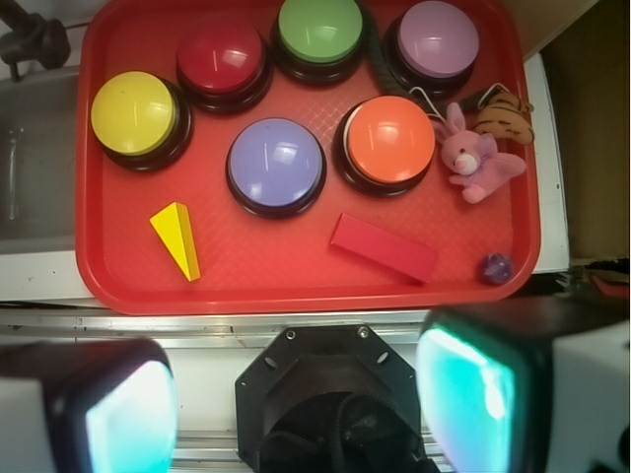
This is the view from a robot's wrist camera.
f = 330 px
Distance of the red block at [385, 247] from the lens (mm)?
261 mm.
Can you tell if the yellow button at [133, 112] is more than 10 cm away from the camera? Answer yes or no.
Yes
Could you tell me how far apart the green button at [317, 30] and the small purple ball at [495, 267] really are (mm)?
roughly 240 mm
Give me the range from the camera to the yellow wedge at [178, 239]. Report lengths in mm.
It's 247 mm away.
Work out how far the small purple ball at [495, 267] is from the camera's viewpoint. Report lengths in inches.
It's roughly 10 in from the lens.
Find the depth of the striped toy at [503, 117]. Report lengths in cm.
Close to 25 cm.
